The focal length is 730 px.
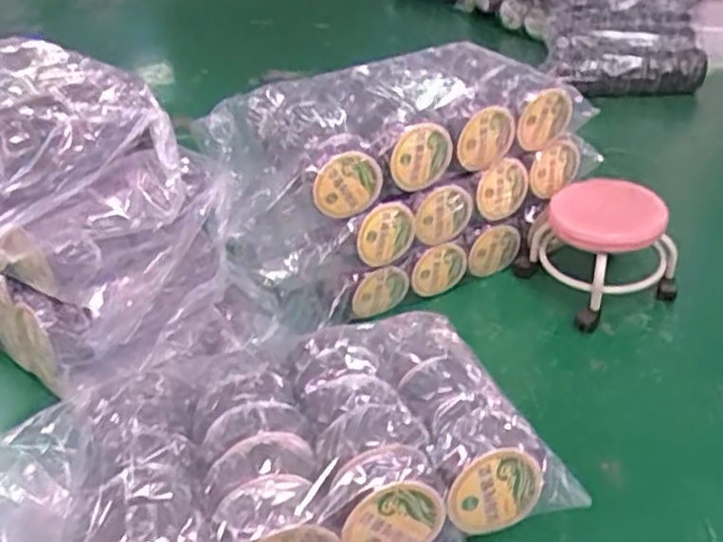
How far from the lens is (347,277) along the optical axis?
5.465 feet

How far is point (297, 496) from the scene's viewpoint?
1024 millimetres

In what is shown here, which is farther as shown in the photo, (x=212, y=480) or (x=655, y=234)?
(x=655, y=234)

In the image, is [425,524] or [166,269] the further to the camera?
[166,269]

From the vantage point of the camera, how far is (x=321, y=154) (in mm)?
1429

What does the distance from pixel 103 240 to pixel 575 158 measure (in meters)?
1.064

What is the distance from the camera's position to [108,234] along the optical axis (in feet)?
4.531

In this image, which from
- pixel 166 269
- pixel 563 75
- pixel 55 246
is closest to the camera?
pixel 55 246

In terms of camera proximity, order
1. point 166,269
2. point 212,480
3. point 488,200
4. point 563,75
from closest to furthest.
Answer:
point 212,480
point 166,269
point 488,200
point 563,75

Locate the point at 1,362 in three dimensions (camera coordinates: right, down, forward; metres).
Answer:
(-0.887, 0.225, 1.823)

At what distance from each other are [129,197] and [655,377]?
1.135m

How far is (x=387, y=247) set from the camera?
5.356 feet

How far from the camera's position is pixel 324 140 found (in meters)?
1.475

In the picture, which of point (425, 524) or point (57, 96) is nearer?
point (425, 524)

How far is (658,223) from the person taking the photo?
5.190 feet

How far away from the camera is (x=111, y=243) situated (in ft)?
4.558

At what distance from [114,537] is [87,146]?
73.0cm

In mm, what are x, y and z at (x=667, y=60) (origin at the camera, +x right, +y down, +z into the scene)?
(1072, -739, 2546)

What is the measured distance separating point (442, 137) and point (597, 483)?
75.6 centimetres

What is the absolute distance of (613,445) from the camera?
144.7 cm

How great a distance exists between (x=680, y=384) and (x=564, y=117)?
62.5cm

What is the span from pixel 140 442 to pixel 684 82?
2251 mm

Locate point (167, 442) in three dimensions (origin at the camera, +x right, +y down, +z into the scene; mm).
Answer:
(-294, 260, 1114)
